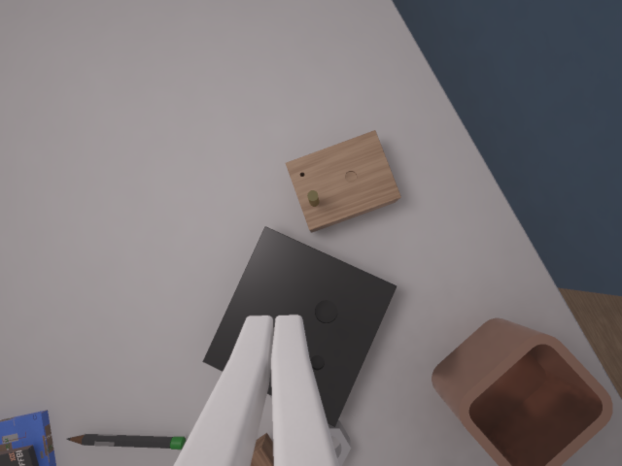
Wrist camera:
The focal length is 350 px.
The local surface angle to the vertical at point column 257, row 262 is 90°.
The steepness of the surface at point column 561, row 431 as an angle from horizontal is 90°.
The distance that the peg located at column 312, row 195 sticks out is 31 millimetres.
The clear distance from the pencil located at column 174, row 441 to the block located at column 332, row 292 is 77 millimetres.
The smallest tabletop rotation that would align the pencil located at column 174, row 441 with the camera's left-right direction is 1°.
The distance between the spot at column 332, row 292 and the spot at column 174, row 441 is 196 millimetres.
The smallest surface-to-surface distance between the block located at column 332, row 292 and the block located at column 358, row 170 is 12 millimetres.
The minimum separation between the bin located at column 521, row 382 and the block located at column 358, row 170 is 135 millimetres.
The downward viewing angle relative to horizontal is 85°.
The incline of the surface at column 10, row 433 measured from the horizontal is 0°.
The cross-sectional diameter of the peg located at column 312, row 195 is 8 millimetres.
